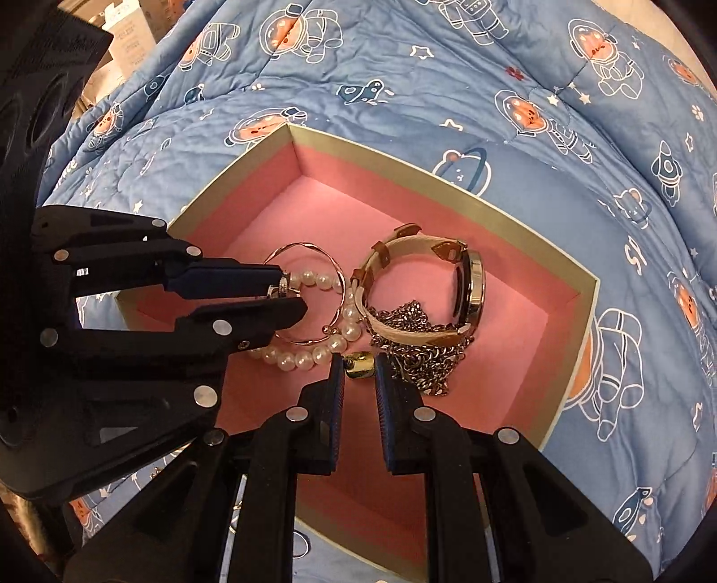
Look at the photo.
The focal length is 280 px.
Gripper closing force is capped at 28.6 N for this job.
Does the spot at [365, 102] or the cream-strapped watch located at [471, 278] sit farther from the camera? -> the spot at [365, 102]
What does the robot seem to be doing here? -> It seems to be handling jewelry at an open box, either picking pieces out or putting them in.
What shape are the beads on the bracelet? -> The beads are round.
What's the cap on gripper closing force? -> The gripper closing force is capped at 28.6 N.
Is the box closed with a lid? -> No, the box is open at the top.
